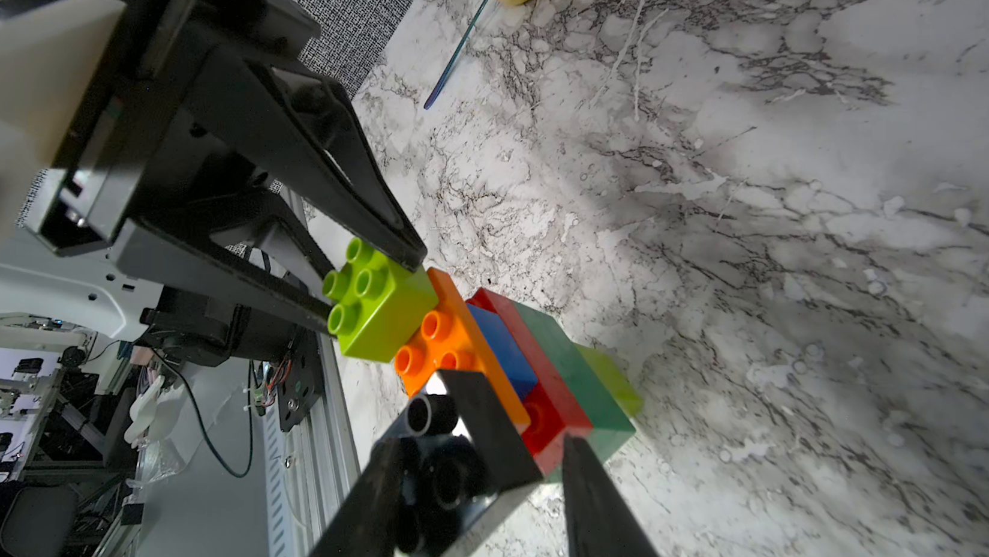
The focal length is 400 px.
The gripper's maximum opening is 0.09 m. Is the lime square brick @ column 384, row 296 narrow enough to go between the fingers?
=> yes
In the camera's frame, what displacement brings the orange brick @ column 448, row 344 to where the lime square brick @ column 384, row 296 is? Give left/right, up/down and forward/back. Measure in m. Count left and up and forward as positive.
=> (0.021, 0.015, -0.002)
